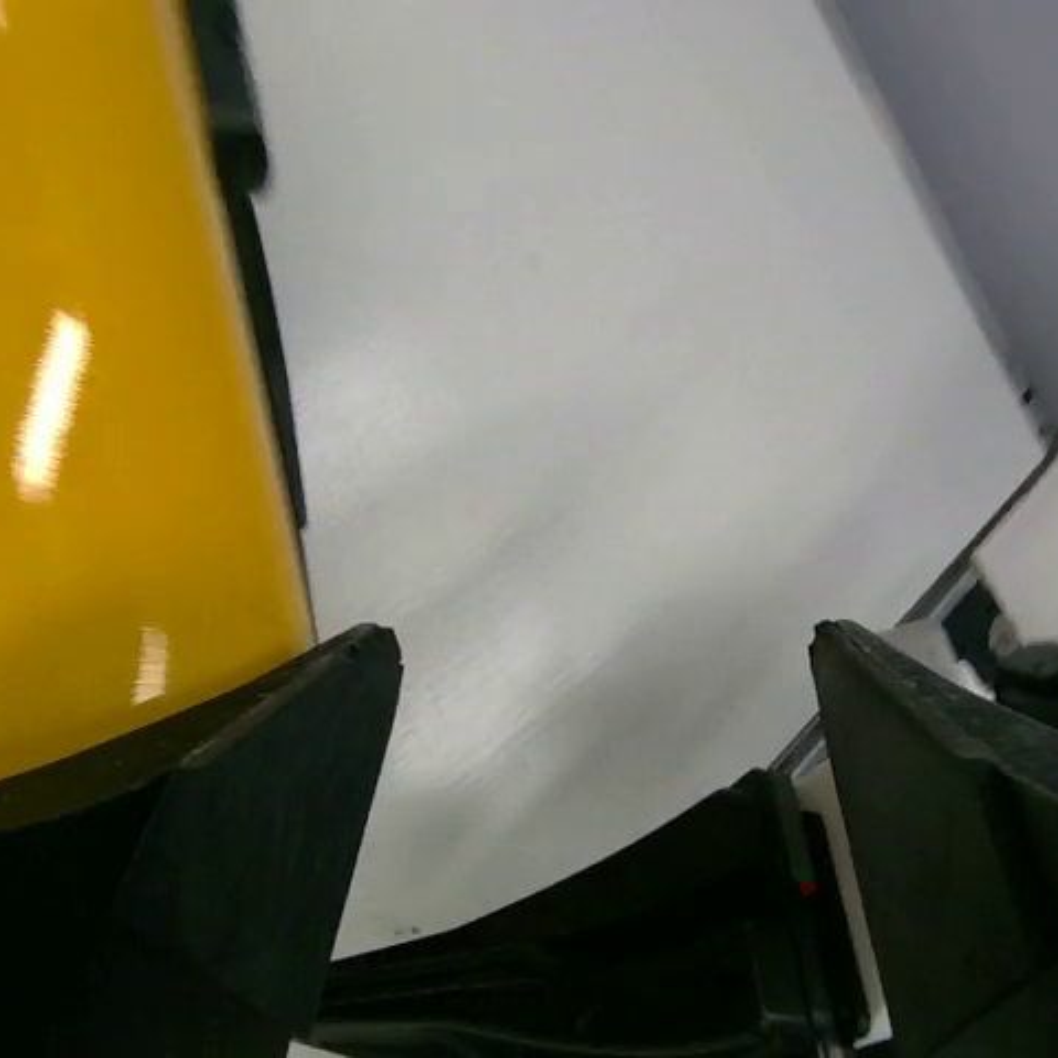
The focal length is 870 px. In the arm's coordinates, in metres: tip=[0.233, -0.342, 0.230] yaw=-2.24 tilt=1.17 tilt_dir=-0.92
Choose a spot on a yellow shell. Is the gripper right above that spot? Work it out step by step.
Yellow shell: at (73, 397)
Spot straight below the gripper: (326, 689)
Error right in the picture ≈ -0.080 m
Error up in the picture ≈ 0.026 m
Picture right, in the arm's axes = (cos(yaw), sin(yaw)) = (cos(-2.24), sin(-2.24)) = (-0.620, -0.784)
Picture up, in the arm's axes = (-sin(yaw), cos(yaw)) = (0.784, -0.620)
Move = error right * picture right + error up * picture up = -0.080 * (-0.620, -0.784) + 0.026 * (0.784, -0.620) = (0.070, 0.047) m
Goal = tip + move = (0.233, -0.342) + (0.070, 0.047) = (0.303, -0.295) m
Distance to move = sqrt(0.070^2 + 0.047^2) = 0.084 m
Lined up (within 0.02 m)? 0.084 >= 0.02, so no
